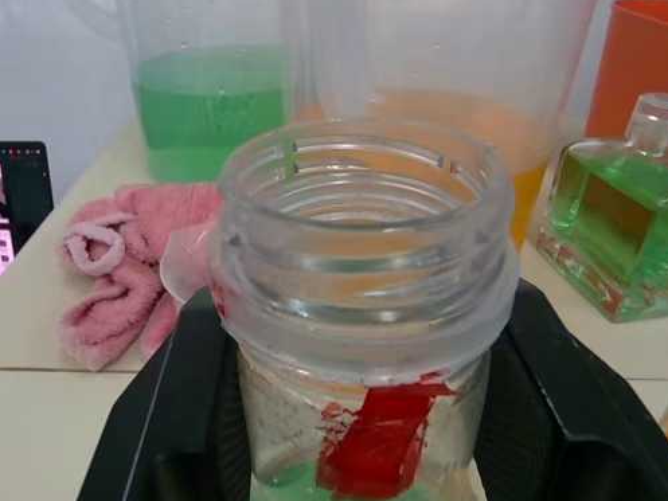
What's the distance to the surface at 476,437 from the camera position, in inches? 3.0
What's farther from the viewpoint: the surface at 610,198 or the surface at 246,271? surface at 610,198
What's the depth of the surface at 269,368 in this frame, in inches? 2.5
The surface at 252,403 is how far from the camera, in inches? 2.7
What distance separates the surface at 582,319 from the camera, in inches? 13.2
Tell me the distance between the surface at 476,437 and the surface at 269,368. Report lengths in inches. 1.3
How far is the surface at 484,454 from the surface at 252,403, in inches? 1.4
